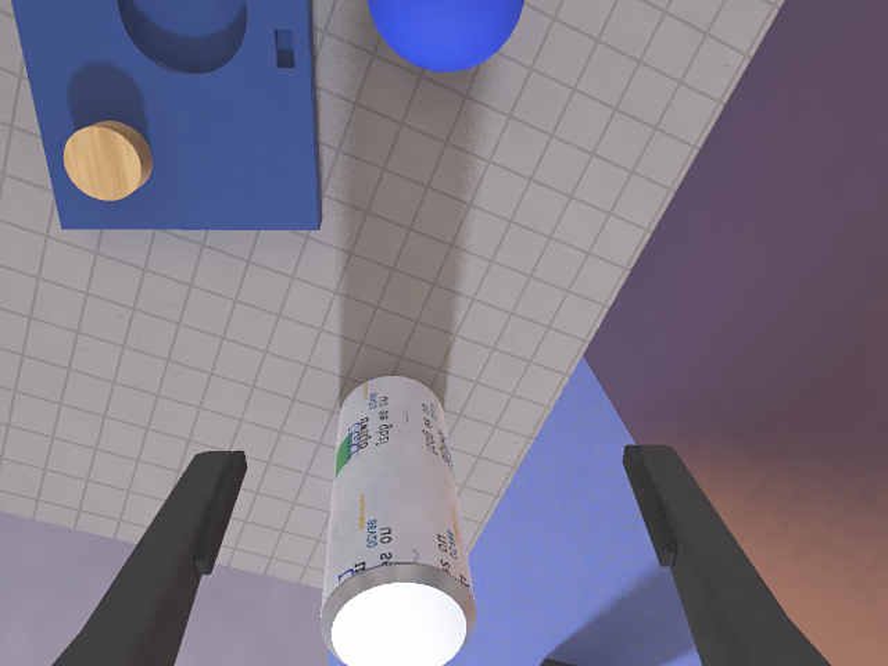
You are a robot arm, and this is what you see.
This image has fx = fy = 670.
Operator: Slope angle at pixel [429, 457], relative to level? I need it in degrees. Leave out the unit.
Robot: 90
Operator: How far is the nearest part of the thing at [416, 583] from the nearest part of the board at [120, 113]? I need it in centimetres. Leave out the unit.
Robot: 8.2
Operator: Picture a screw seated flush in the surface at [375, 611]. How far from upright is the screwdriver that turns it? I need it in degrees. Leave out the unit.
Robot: 0
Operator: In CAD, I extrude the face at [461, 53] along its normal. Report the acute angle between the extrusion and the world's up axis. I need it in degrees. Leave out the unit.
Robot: 50
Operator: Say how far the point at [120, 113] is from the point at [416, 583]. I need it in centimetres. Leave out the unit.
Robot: 20.4
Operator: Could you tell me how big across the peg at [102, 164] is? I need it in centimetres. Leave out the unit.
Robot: 2.7
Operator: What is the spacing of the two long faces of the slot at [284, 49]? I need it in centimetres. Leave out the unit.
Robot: 0.7
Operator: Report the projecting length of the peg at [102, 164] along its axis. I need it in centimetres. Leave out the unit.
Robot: 1.4
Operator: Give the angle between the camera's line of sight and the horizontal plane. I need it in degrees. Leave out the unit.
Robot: 64
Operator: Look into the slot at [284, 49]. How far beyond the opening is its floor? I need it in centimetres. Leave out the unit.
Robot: 0.5
